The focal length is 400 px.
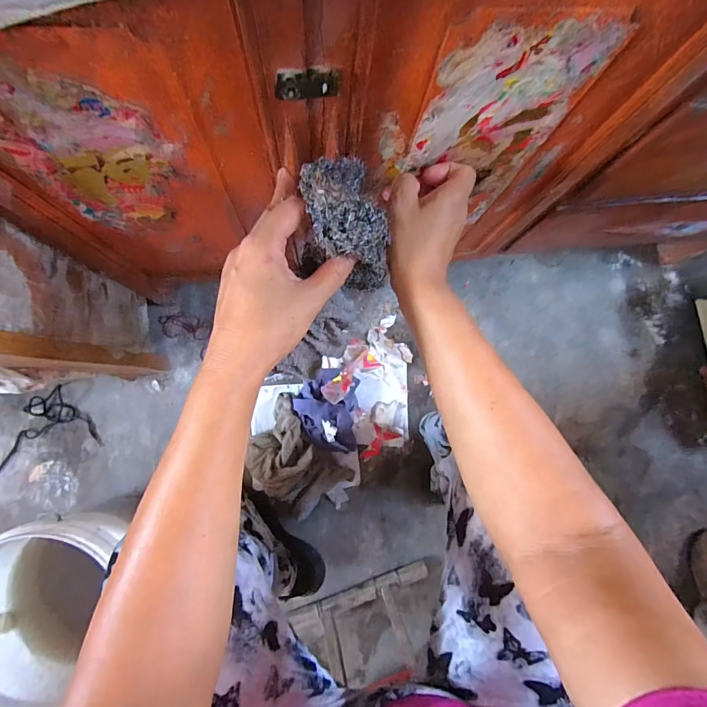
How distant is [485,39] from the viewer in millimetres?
246

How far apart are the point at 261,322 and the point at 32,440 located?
0.768 m

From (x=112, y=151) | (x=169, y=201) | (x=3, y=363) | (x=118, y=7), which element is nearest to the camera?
(x=118, y=7)

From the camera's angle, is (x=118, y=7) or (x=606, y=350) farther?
(x=606, y=350)

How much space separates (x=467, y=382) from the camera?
0.317 meters

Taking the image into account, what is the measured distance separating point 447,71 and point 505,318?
2.177 feet

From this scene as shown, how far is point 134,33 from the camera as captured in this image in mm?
219

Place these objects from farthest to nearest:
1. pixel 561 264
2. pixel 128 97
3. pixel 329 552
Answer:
1. pixel 561 264
2. pixel 329 552
3. pixel 128 97

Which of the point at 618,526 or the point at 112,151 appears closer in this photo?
the point at 618,526

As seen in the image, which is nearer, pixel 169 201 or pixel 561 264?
pixel 169 201

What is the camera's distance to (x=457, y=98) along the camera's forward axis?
0.294m

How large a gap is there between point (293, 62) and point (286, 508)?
0.711m

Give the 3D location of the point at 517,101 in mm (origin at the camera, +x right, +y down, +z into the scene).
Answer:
(123, -190, 302)

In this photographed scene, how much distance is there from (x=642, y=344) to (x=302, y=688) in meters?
0.896

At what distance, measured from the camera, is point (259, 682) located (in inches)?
12.82

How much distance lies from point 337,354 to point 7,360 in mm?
440

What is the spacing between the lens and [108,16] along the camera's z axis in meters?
0.207

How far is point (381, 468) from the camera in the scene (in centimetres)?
80.5

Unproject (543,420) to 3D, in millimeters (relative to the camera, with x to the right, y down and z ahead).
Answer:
(146, 52, 309)

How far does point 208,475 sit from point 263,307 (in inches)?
4.58

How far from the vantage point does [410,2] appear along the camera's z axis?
21.8cm

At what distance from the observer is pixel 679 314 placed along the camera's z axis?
34.26 inches
